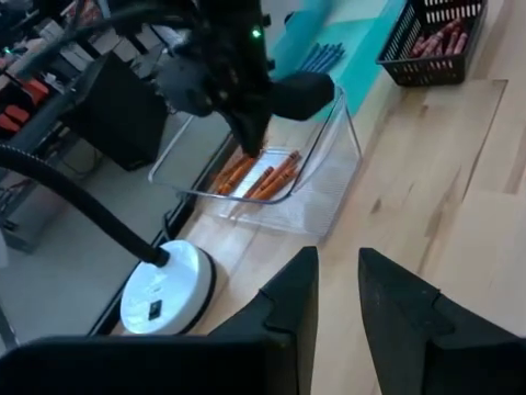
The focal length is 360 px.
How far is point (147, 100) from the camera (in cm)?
257.2
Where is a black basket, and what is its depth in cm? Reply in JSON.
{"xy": [411, 76], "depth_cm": 45.1}
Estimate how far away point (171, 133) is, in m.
2.557
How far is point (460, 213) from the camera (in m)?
0.345
